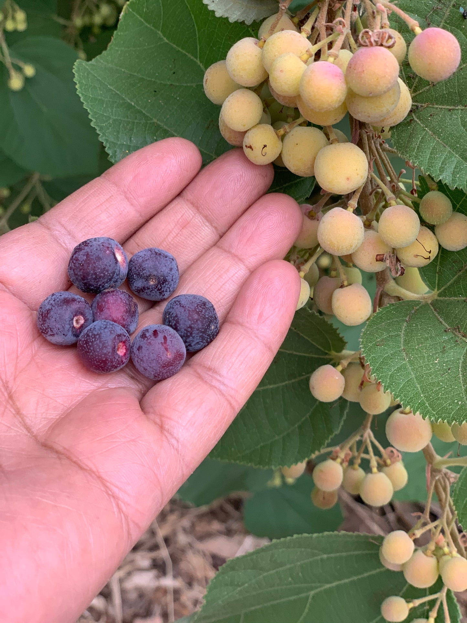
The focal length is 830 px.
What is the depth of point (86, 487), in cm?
23.8
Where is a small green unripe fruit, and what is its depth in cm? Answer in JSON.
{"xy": [421, 570], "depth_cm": 27.6}
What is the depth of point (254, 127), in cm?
25.4
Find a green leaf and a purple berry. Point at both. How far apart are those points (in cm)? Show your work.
Green leaf: at (287, 402), depth ~ 31.0 cm
Purple berry: at (98, 264), depth ~ 28.5 cm
Offset across the image ~ 8.3 cm
Depth offset = 31.0 - 28.5 = 2.5 cm
Distance = sqrt(offset across the image**2 + depth offset**2) = sqrt(8.3**2 + 2.5**2) = 8.7 cm
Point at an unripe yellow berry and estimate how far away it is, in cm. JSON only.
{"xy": [408, 431], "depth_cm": 27.4}
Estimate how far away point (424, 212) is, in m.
0.251
